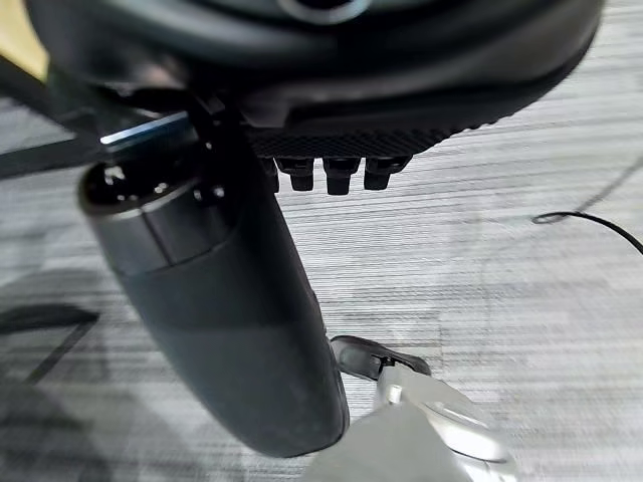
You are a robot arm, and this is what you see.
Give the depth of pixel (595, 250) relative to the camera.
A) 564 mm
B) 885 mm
A)
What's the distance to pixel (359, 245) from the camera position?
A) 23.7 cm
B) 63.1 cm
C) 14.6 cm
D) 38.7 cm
B)
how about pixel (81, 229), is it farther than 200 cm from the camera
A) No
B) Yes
A)
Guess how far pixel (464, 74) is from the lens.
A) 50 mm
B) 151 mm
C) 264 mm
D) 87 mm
A)
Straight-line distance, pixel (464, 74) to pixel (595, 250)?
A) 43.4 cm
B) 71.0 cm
B)
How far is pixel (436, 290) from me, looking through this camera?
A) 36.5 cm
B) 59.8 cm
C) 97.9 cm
B)
